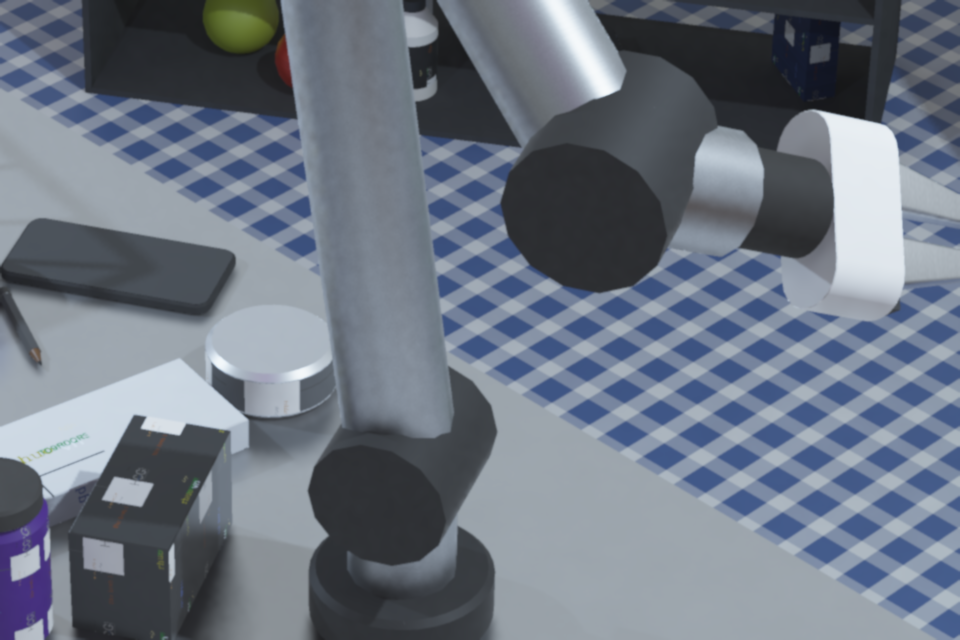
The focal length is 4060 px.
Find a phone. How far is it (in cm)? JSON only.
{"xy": [118, 266], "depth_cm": 272.0}
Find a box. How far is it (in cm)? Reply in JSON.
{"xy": [150, 529], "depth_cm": 238.2}
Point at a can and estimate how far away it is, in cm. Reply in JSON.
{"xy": [270, 361], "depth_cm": 258.8}
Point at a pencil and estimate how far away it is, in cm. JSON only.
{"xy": [20, 324], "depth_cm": 266.2}
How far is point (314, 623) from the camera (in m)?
2.418
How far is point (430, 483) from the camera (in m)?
2.317
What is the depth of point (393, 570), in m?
2.381
